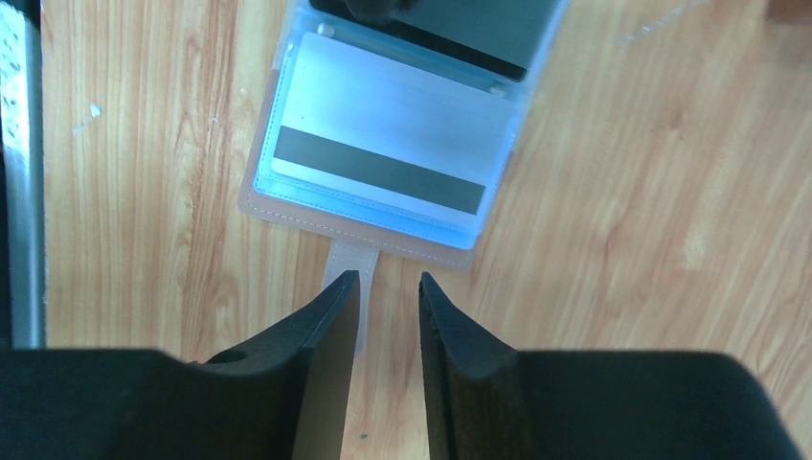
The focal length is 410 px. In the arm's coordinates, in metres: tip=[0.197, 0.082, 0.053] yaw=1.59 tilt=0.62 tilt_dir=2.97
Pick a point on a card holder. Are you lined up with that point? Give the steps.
Card holder: pixel (393, 119)
Spot straight below the gripper: (377, 248)
Error right in the image ≈ 0.005 m
Error up in the image ≈ 0.057 m
Image right, in the arm's axes = (cos(yaw), sin(yaw)) = (cos(1.59), sin(1.59)) = (-0.019, 1.000)
Image up, in the arm's axes = (-sin(yaw), cos(yaw)) = (-1.000, -0.019)
Move = error right × image right + error up × image up = 0.005 × (-0.019, 1.000) + 0.057 × (-1.000, -0.019) = (-0.057, 0.004) m
Goal = tip + move = (0.197, 0.082) + (-0.057, 0.004) = (0.140, 0.086) m
Distance to move = √((-0.057)² + 0.004²) = 0.057 m
Lined up (within 0.02 m)? 0.057 ≥ 0.02, so no
